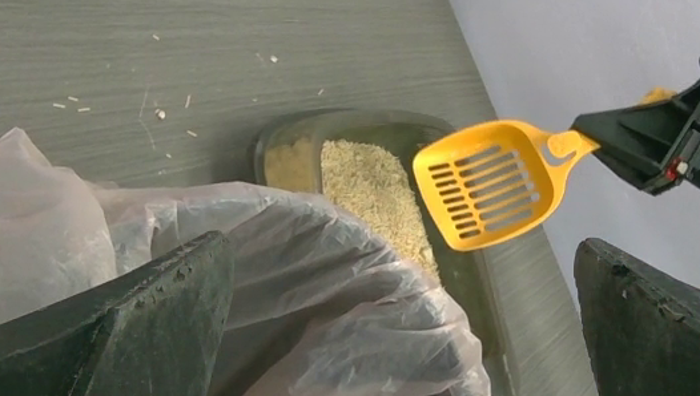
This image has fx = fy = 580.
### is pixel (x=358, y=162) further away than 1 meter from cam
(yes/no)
no

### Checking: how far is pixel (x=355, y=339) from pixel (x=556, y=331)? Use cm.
59.7 centimeters

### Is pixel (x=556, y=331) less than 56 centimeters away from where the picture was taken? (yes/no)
no

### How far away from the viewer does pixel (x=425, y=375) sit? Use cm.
28.9 centimeters

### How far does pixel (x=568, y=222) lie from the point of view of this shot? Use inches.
34.2 inches

